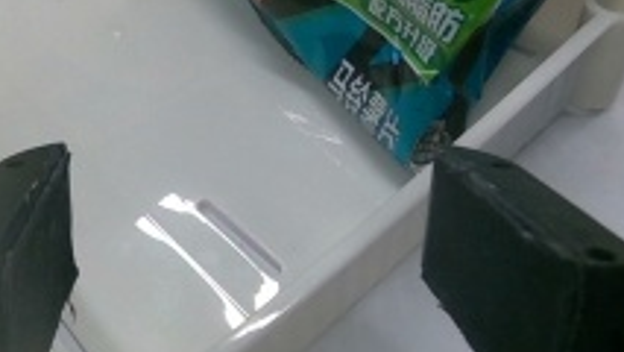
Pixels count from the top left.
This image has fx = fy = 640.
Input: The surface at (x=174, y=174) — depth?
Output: approximately 20.7 cm
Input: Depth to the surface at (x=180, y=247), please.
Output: approximately 18.8 cm
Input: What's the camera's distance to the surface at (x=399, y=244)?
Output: approximately 16.8 cm
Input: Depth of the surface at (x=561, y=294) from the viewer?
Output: approximately 7.5 cm
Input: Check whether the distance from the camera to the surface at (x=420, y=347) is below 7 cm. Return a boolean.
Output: false
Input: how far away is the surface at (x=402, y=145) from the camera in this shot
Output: approximately 19.1 cm
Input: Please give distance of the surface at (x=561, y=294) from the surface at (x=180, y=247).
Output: approximately 13.1 cm
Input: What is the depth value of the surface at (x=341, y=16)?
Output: approximately 20.0 cm
